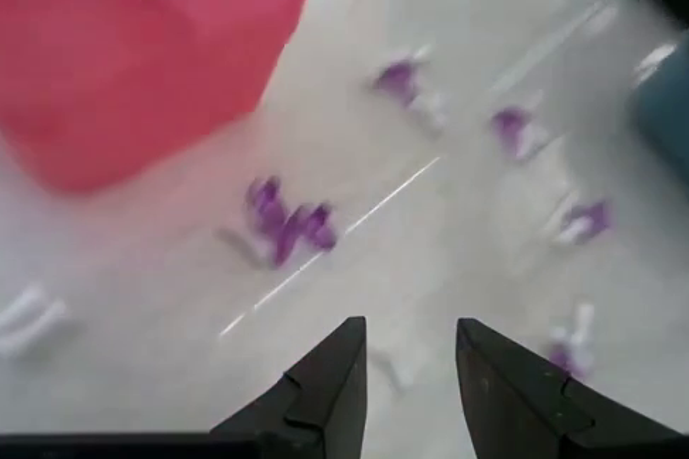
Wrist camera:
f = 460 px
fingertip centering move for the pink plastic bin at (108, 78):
90 millimetres to the left and 59 millimetres up.
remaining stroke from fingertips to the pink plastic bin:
50 millimetres.
